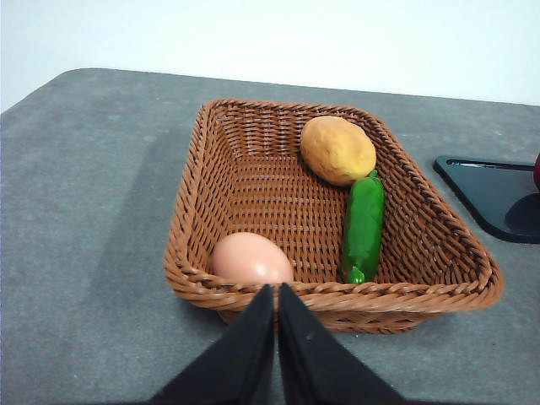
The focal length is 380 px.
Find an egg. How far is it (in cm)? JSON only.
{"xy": [251, 258], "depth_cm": 23.8}
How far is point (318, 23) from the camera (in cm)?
65.1
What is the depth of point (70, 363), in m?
0.219
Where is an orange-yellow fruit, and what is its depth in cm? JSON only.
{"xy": [337, 149], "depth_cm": 36.0}
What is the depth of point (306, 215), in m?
0.353
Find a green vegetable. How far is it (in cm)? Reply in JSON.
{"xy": [363, 228], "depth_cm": 29.7}
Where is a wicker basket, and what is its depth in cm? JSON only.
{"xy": [194, 211], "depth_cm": 25.0}
